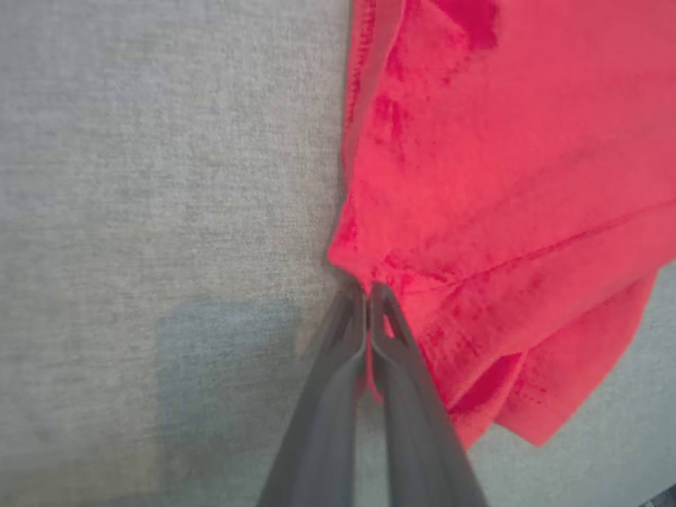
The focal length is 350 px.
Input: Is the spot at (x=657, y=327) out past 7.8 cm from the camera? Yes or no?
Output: yes
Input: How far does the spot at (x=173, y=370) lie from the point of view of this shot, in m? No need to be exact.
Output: roughly 0.10 m
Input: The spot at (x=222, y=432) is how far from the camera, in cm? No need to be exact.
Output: roughly 10 cm
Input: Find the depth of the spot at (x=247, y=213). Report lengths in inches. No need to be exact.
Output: roughly 4 in
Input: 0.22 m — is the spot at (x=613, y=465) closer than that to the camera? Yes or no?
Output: yes
